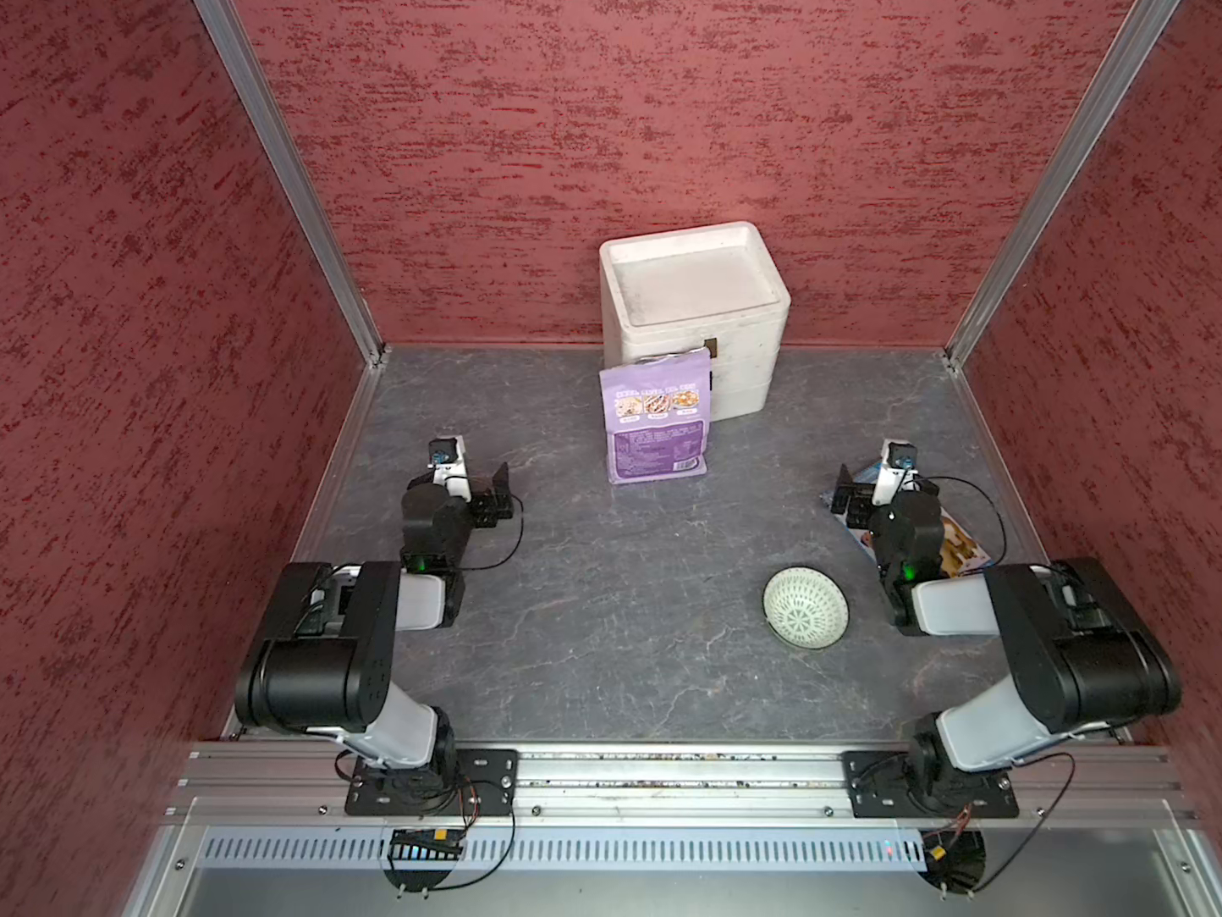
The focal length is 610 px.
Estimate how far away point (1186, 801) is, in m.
0.743
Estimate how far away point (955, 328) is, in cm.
122.9
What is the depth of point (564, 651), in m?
0.857
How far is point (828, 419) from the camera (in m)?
1.130
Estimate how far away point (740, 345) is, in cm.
97.3
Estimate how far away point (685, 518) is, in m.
0.995
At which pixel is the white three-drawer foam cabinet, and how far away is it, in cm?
(723, 290), 98.8 cm
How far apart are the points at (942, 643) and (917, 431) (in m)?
0.383
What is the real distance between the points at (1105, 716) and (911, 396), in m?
0.775
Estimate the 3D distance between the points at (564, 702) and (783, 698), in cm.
29.3
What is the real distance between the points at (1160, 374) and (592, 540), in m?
0.806
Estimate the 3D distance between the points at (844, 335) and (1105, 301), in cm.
44.4
